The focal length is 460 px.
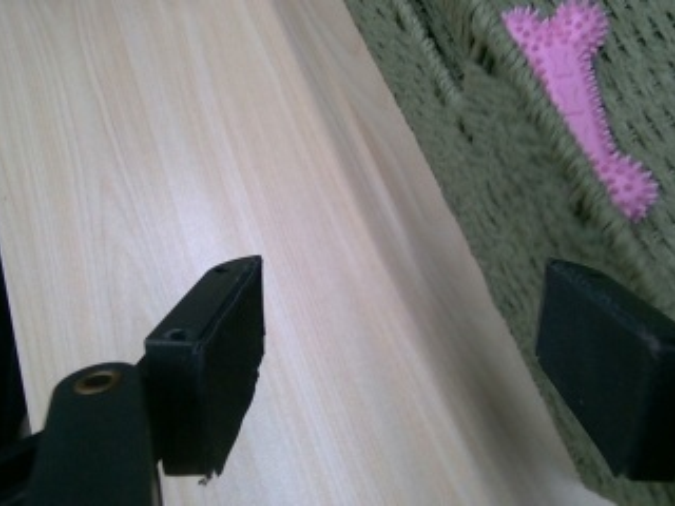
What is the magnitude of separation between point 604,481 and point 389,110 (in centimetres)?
20.1

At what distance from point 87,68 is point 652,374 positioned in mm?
338

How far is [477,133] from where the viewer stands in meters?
0.16

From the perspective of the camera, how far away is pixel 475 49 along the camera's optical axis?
0.446 feet

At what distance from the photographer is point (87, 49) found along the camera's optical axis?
30.1 centimetres

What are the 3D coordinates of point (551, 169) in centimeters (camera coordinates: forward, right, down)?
(12.0, 5.7, -2.2)

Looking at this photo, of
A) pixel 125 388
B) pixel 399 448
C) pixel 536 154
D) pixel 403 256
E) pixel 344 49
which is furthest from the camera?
pixel 344 49

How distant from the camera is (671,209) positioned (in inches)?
8.48

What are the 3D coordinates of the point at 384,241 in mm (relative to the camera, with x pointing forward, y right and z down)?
(236, 25, -6)

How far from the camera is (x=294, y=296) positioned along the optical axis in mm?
236

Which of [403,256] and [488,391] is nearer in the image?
[488,391]

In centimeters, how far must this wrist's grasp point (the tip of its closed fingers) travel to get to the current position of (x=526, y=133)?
5.8

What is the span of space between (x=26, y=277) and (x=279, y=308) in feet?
0.49

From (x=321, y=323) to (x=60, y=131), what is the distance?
204 millimetres

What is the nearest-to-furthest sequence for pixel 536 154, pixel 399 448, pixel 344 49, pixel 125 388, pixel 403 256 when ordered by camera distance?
pixel 125 388 → pixel 536 154 → pixel 399 448 → pixel 403 256 → pixel 344 49

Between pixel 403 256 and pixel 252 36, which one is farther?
pixel 252 36

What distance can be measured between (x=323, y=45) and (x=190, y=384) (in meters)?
0.25

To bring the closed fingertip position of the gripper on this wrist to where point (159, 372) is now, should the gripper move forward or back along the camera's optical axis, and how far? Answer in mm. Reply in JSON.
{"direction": "back", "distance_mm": 42}

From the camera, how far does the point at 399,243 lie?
0.768 ft

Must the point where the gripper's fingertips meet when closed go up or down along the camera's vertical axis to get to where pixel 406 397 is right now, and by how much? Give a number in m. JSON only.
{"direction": "down", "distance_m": 0.062}

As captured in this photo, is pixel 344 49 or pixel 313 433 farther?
pixel 344 49

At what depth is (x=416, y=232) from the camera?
234 millimetres

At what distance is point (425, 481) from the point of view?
0.668ft

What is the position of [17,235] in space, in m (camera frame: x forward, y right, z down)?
(0.272, -0.185, -0.010)

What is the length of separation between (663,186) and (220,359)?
23.5 centimetres

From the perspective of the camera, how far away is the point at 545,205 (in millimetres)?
124

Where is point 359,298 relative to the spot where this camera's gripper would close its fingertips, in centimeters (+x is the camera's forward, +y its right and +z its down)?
(11.8, -0.2, 1.6)
